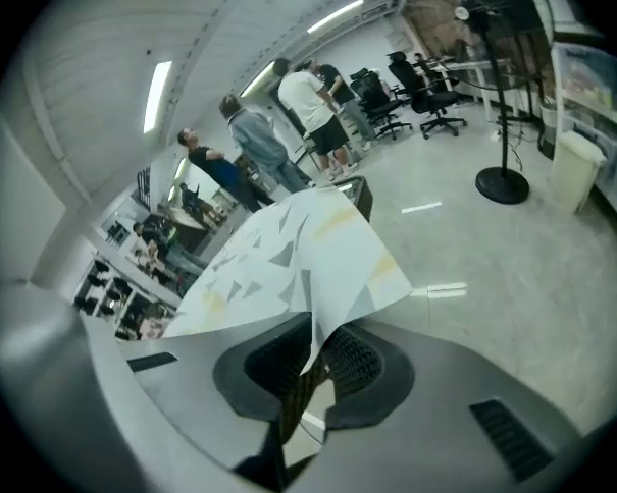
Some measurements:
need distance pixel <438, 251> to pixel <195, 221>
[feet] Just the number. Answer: 20.9
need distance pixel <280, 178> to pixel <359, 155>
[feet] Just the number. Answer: 4.6
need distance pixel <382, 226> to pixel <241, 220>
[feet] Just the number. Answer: 12.9
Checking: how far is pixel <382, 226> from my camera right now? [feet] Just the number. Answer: 3.8
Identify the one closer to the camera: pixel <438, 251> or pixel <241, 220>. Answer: pixel <438, 251>
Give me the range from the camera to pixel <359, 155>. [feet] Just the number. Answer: 6.9
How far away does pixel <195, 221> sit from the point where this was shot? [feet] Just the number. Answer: 15.8
